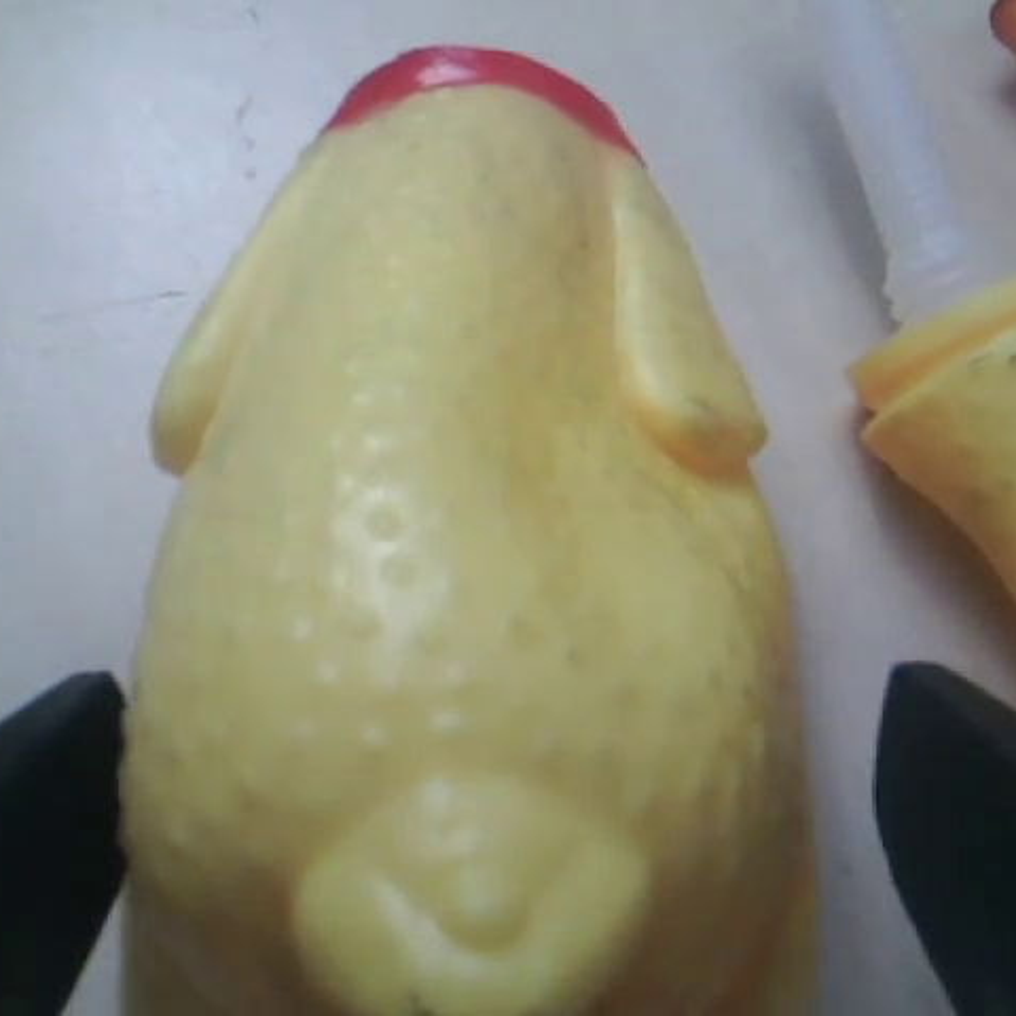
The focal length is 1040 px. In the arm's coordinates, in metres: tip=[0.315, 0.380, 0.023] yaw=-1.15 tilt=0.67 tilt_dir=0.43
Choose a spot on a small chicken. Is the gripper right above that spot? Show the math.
Small chicken: pixel (464, 756)
Spot straight below the gripper: (520, 756)
Error right in the image ≈ -0.005 m
Error up in the image ≈ -0.002 m
Image right, in the arm's axes = (cos(yaw), sin(yaw)) = (cos(-1.15), sin(-1.15)) = (0.408, -0.913)
Image up, in the arm's axes = (-sin(yaw), cos(yaw)) = (0.913, 0.408)
Move = error right · image right + error up · image up = -0.005 · (0.408, -0.913) + (-0.002) · (0.913, 0.408) = (-0.004, 0.004) m
Goal = tip + move = (0.315, 0.380) + (-0.004, 0.004) = (0.311, 0.384) m
Length of the move = √((-0.004)² + 0.004²) = 0.006 m
Lined up (within 0.02 m)? 0.006 < 0.02, so yes
